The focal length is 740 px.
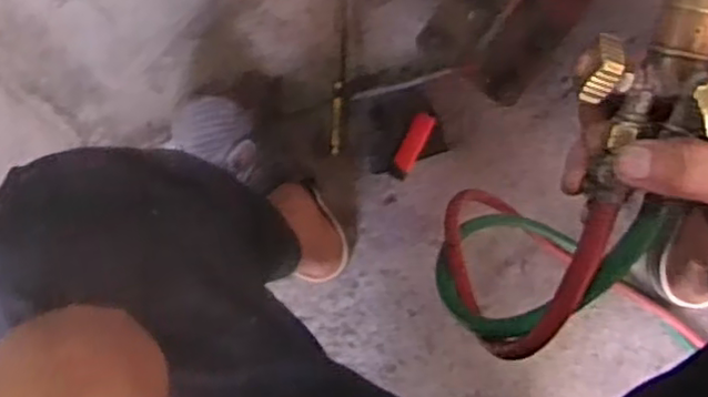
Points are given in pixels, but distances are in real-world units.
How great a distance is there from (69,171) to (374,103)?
1.642 feet

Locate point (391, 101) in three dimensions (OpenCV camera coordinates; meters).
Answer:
(0.044, -0.114, 0.869)

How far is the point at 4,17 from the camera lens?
913 mm

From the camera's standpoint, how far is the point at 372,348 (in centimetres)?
89.4

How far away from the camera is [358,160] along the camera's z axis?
885 millimetres

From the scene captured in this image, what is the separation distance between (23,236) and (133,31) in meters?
0.499

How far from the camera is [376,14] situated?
843mm

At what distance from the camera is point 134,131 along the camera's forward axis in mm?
904

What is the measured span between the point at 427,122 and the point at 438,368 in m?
0.295

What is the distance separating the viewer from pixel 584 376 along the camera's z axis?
86.3 cm

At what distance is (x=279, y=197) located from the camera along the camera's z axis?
0.808 meters

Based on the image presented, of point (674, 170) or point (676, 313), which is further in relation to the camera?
point (676, 313)

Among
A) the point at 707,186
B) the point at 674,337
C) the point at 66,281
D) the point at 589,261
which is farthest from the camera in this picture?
the point at 674,337

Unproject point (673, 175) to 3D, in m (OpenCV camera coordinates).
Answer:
(0.128, -0.009, 0.298)

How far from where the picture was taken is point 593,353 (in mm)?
858

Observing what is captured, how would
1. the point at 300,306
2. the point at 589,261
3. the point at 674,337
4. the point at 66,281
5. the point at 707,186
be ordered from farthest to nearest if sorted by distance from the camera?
the point at 300,306
the point at 674,337
the point at 66,281
the point at 589,261
the point at 707,186

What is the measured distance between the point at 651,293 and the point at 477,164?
243 mm

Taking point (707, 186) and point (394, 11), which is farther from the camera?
point (394, 11)

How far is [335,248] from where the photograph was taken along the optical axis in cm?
84.1

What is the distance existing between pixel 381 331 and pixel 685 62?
631 mm

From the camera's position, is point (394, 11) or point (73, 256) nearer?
point (73, 256)

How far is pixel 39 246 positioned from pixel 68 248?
15 millimetres

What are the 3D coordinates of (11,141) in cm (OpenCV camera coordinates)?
(-41.2, -6.9, 89.4)
